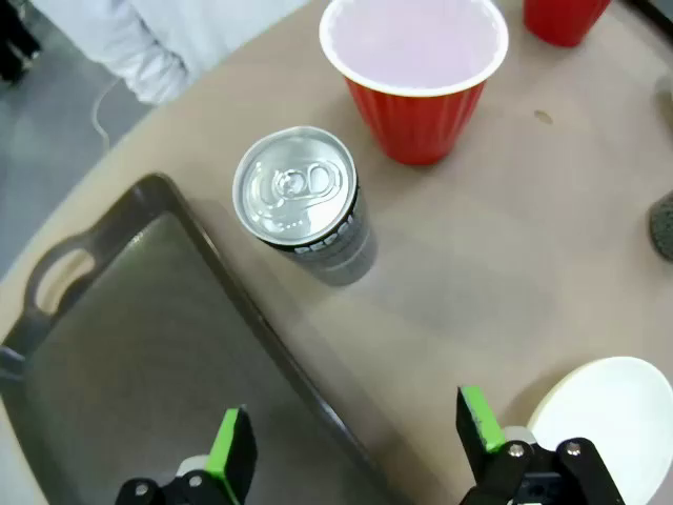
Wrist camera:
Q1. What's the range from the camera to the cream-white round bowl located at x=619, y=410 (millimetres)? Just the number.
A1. 160

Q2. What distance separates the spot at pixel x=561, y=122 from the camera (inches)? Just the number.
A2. 9.8

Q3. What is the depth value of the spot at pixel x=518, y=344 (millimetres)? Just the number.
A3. 222

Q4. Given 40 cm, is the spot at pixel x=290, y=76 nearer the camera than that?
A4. yes

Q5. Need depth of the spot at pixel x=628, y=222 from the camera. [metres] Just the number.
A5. 0.225

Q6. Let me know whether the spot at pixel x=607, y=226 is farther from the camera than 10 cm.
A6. yes

